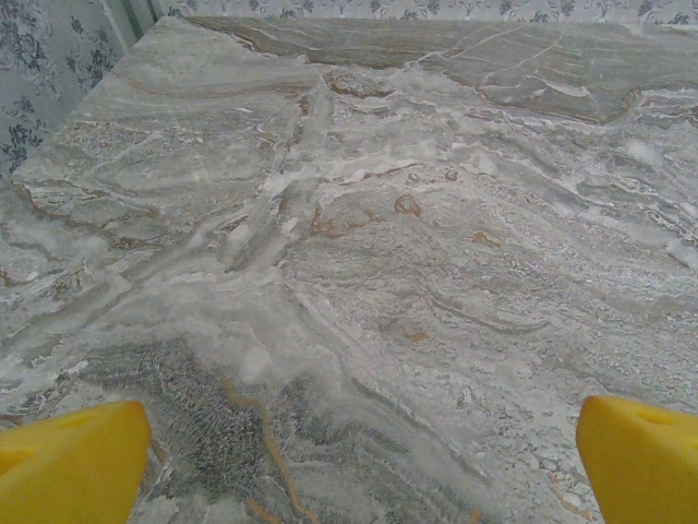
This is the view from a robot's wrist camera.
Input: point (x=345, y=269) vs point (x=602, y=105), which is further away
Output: Point (x=602, y=105)
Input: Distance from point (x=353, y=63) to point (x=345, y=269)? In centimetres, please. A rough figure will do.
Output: 19 cm
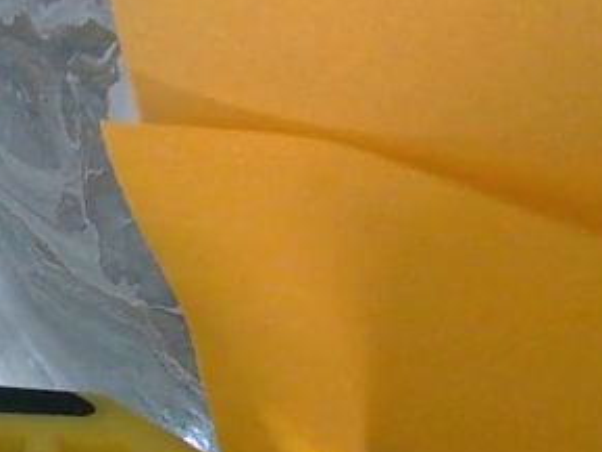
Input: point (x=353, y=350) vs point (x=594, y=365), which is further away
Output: Point (x=353, y=350)
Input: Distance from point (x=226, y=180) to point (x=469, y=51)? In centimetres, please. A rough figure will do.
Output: 4 cm
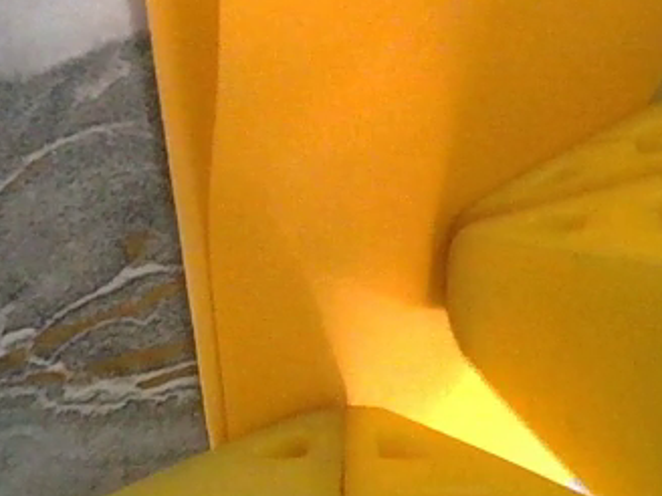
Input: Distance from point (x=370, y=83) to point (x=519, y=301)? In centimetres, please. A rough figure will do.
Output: 3 cm
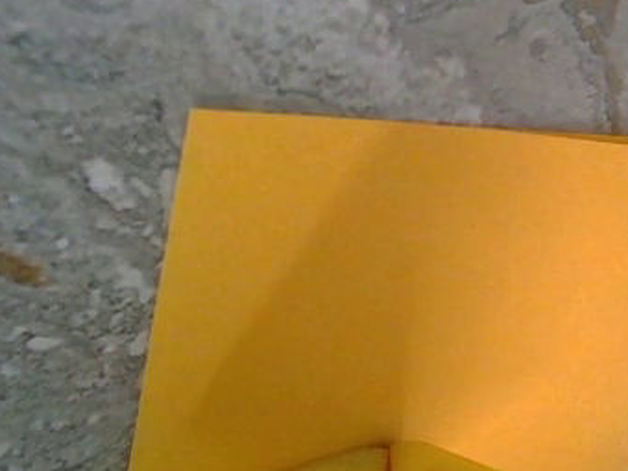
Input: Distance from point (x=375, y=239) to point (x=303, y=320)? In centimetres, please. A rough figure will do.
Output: 1 cm
